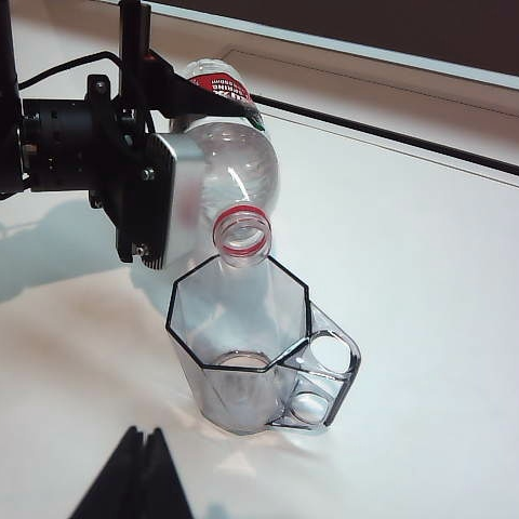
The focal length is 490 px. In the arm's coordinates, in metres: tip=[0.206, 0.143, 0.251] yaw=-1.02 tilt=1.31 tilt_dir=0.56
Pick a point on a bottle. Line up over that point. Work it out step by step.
Bottle: at (236, 172)
Going straight down, the gripper lands: below the image
Offset right in the image ≈ 0.026 m
Offset up in the image ≈ 0.185 m
Image right, in the arm's axes = (cos(yaw), sin(yaw)) = (cos(-1.02), sin(-1.02)) = (0.523, -0.852)
Image up, in the arm's axes = (-sin(yaw), cos(yaw)) = (0.852, 0.523)
Move = offset right × image right + offset up × image up = 0.026 × (0.523, -0.852) + 0.185 × (0.852, 0.523) = (0.171, 0.075) m
Target = tip + move = (0.206, 0.143) + (0.171, 0.075) = (0.377, 0.218) m
Length of the move = √(0.171² + 0.075²) = 0.187 m
Lined up before the move (within 0.02 m)? 0.187 ≥ 0.02, so no
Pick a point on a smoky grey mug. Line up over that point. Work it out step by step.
Smoky grey mug: at (247, 323)
Going straight down, the gripper lands: below the image
Offset right in the image ≈ 0.031 m
Offset up in the image ≈ 0.164 m
Image right, in the arm's axes = (cos(yaw), sin(yaw)) = (cos(-1.02), sin(-1.02)) = (0.523, -0.852)
Image up, in the arm's axes = (-sin(yaw), cos(yaw)) = (0.852, 0.523)
Move = offset right × image right + offset up × image up = 0.031 × (0.523, -0.852) + 0.164 × (0.852, 0.523) = (0.156, 0.059) m
Target = tip + move = (0.206, 0.143) + (0.156, 0.059) = (0.362, 0.202) m
Length of the move = √(0.156² + 0.059²) = 0.167 m
Lined up before the move (within 0.02 m)? 0.167 ≥ 0.02, so no
